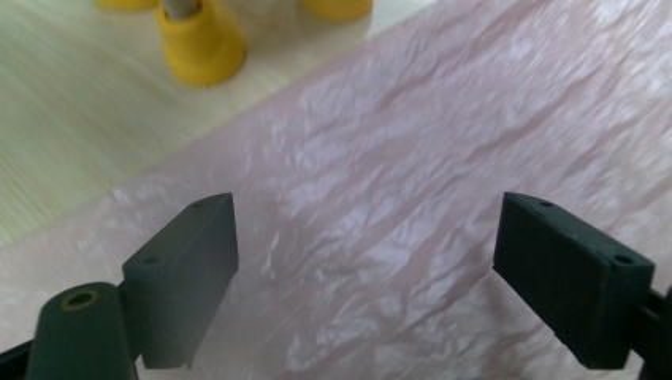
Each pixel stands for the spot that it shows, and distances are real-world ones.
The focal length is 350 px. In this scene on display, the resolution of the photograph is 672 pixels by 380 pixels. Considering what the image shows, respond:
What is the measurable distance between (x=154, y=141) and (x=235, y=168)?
4.0 centimetres

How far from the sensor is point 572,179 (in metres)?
0.127

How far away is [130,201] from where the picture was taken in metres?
0.132

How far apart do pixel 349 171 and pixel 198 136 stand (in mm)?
66

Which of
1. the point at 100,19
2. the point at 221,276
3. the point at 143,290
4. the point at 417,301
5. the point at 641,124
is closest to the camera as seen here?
the point at 143,290

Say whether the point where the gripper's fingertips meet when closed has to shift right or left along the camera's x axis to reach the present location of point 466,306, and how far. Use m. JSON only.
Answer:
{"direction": "right", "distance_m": 0.033}

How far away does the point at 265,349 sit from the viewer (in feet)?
0.347

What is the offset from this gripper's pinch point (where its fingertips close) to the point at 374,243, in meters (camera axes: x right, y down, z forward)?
(0.005, 0.010, 0.007)

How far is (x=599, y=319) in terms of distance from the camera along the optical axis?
64 millimetres

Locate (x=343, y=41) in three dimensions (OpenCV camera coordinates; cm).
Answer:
(0.4, -7.3, 16.8)

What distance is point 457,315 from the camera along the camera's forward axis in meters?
0.107

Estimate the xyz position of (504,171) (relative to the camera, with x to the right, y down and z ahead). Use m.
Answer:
(0.064, -0.007, 0.130)

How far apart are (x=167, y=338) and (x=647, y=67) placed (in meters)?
0.207

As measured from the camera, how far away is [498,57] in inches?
6.22

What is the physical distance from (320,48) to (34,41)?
0.153 meters

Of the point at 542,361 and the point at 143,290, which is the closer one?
the point at 143,290

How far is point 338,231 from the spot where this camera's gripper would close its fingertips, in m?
0.014

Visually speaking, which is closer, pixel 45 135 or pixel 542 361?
pixel 542 361

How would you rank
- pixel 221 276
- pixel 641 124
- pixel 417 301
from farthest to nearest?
pixel 641 124 > pixel 417 301 > pixel 221 276

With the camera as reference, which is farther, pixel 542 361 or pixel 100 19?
pixel 100 19

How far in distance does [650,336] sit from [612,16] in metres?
0.175

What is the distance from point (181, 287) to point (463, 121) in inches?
4.80

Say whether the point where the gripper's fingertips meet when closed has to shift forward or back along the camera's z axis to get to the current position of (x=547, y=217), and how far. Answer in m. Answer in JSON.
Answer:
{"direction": "back", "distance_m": 0.035}

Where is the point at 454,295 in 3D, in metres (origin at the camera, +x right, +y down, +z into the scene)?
(0.038, 0.034, 0.110)

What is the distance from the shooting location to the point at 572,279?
0.228 feet

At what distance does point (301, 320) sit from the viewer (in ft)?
0.358

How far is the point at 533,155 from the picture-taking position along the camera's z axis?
0.132 metres
